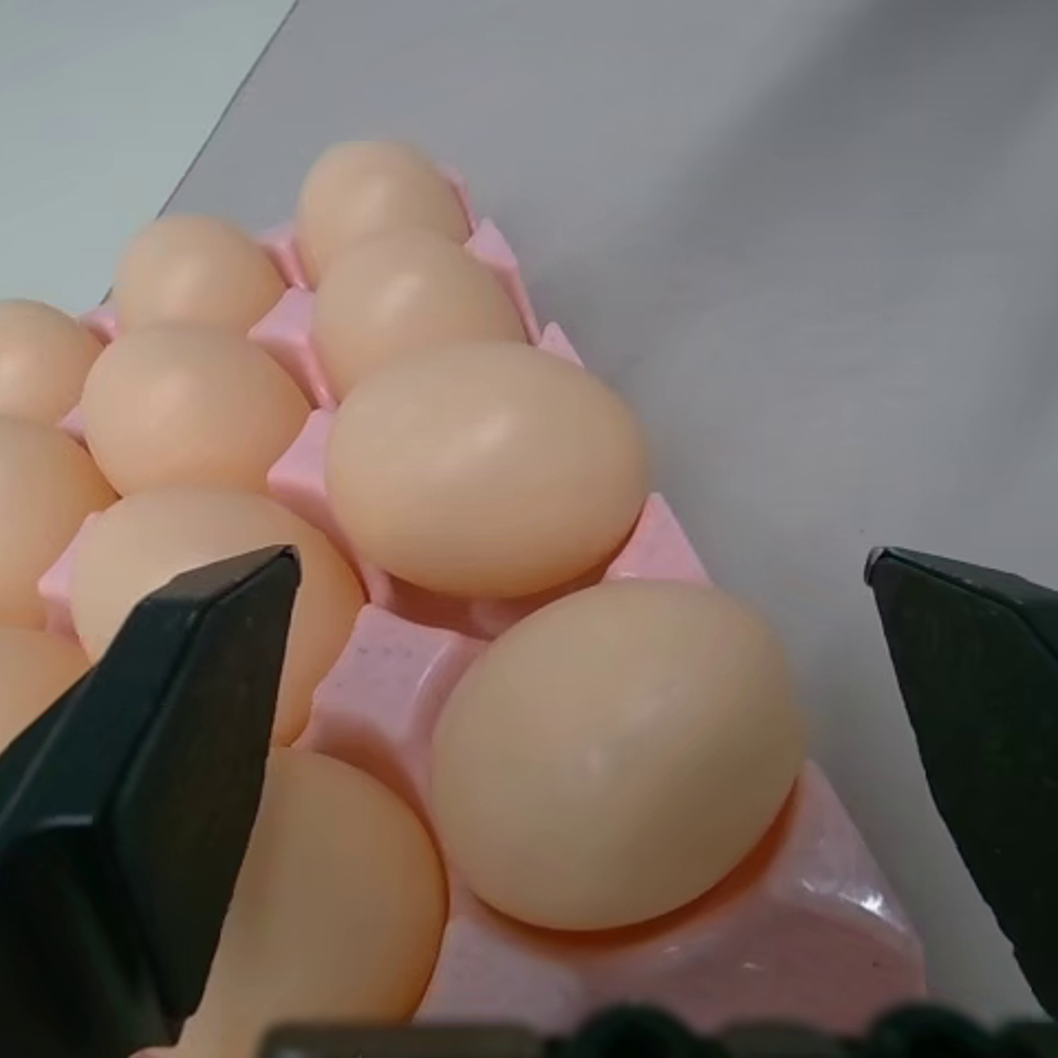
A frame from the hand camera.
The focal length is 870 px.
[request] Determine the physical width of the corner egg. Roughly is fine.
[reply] roughly 0.04m
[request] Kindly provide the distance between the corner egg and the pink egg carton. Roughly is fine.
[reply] roughly 0.03m
